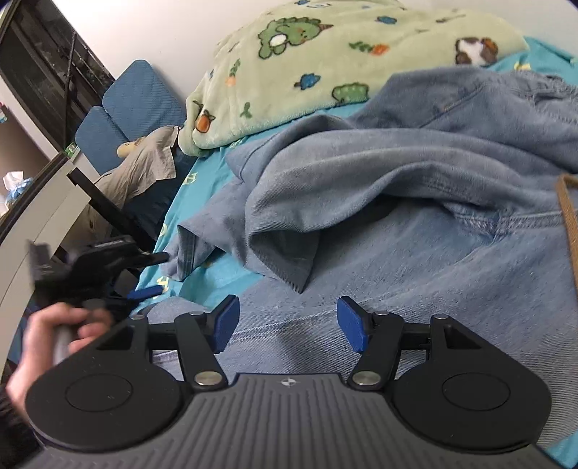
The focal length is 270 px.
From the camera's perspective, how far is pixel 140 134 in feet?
3.61

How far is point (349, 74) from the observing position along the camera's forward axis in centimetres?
43.9

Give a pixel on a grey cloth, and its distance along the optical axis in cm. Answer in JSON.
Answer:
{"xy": [145, 166], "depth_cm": 84.0}

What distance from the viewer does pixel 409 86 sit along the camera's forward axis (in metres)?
0.25

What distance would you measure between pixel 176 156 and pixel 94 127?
68.3cm

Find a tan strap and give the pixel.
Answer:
(567, 224)

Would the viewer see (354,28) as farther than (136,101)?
No

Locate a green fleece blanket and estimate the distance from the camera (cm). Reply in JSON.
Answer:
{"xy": [343, 65], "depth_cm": 44.8}

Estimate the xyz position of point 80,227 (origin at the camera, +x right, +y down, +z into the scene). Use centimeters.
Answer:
(-96.3, -3.9, 95.8)

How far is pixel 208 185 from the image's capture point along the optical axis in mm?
545

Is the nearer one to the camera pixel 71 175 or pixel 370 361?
pixel 370 361

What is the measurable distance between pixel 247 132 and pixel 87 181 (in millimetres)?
545

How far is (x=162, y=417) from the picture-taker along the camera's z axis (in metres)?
0.04

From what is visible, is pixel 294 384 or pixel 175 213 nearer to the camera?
pixel 294 384

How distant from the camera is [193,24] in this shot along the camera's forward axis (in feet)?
2.74

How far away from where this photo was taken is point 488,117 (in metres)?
0.17

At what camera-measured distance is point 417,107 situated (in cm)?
24.8

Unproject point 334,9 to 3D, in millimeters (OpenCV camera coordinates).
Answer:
(116, -597, 516)

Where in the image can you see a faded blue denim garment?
(415, 217)

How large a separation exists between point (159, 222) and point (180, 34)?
0.84 meters

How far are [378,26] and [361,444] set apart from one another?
67.7 centimetres
